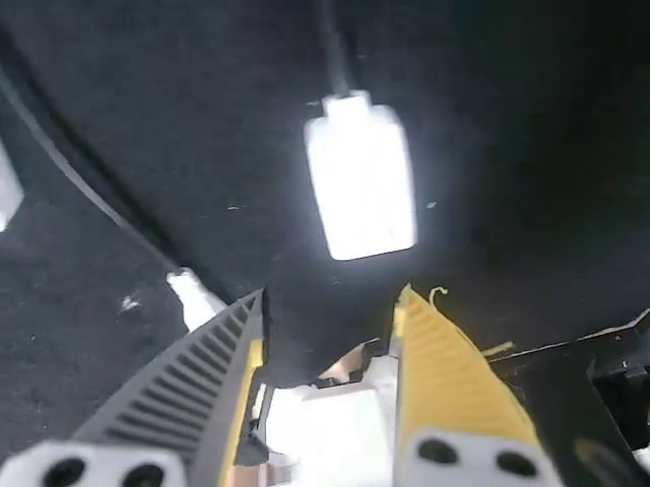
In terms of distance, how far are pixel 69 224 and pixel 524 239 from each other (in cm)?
18.3

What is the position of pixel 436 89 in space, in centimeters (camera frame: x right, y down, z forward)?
(4.0, -4.8, 15.3)

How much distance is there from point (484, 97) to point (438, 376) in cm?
10.2

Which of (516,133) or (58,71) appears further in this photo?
(516,133)

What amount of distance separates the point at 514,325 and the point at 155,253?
7.04 inches

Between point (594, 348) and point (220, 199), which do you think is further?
point (594, 348)

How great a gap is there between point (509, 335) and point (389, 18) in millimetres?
178

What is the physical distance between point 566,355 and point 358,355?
11.7cm

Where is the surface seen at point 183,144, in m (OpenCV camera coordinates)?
(-0.044, -0.031, 0.156)

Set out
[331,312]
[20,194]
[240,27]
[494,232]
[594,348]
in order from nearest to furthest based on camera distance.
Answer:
[240,27] < [20,194] < [494,232] < [331,312] < [594,348]

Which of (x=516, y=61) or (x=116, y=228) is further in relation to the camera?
(x=116, y=228)

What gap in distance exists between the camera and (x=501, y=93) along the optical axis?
15.5cm

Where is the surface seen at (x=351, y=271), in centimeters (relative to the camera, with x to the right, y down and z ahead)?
(1.7, 1.5, 20.4)

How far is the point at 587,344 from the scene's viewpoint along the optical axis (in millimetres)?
253

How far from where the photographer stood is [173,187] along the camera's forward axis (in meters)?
0.166

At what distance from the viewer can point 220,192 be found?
6.69 inches

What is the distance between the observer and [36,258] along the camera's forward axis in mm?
180

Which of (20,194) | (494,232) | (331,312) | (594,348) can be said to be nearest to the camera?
(20,194)

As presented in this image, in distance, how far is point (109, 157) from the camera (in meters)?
0.156

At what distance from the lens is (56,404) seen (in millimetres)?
251

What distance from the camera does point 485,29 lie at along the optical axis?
0.460 feet

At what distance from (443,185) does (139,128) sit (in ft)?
0.363

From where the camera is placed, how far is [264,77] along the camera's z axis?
0.144 meters
